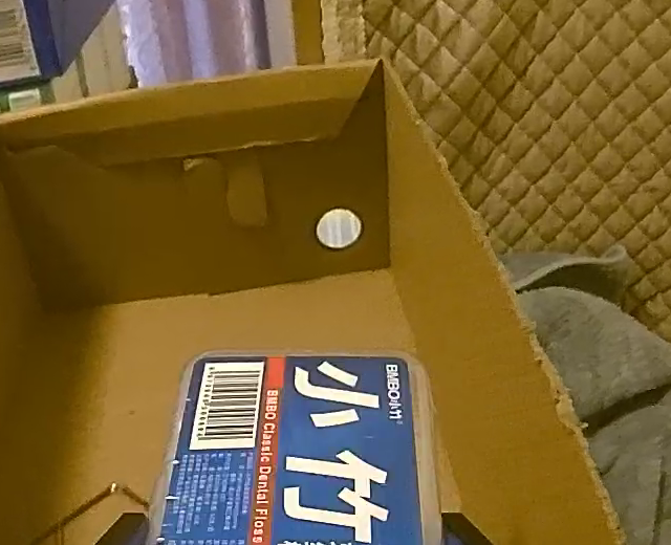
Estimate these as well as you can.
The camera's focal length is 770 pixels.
Q: depth check: the spot at column 372, row 173 vs the spot at column 242, row 368, which is farther
A. the spot at column 372, row 173
B. the spot at column 242, row 368
A: A. the spot at column 372, row 173
Q: Checking: how far is the spot at column 531, row 77 from my camera right now?
A. 16 inches
B. 5 inches
C. 28 inches
D. 9 inches
A: C. 28 inches
Q: please estimate depth for the spot at column 520, row 290
A. 55 inches
B. 39 inches
C. 28 inches
D. 20 inches
A: C. 28 inches
Q: how far the spot at column 489, row 96 from the spot at column 242, row 368
A. 38 inches
B. 24 inches
A: B. 24 inches
Q: Need depth of the spot at column 526, row 364 from the camera.
A. 4 inches
B. 8 inches
A: B. 8 inches
Q: Give me the depth of the spot at column 489, row 96.
A. 28 inches
B. 8 inches
C. 15 inches
A: A. 28 inches
